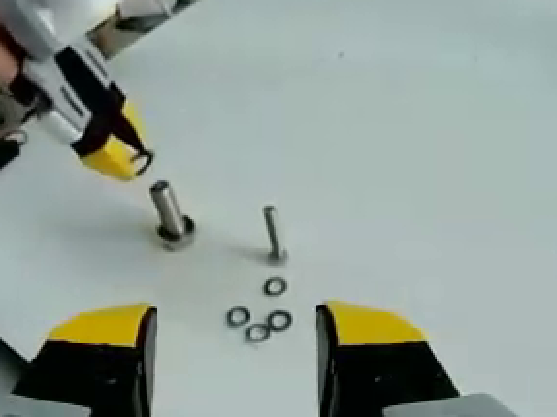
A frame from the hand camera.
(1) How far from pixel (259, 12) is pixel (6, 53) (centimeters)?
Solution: Roughly 74.8 centimeters.
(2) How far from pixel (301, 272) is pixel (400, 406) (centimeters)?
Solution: Roughly 27.5 centimeters.
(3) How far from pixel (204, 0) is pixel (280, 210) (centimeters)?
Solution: Roughly 87.7 centimeters.
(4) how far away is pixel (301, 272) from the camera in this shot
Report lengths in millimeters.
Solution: Approximately 345 millimeters.
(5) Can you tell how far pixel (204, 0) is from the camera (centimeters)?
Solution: 102.9 centimeters or so.
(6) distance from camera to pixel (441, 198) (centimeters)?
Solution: The camera is 38.1 centimeters from pixel (441, 198).
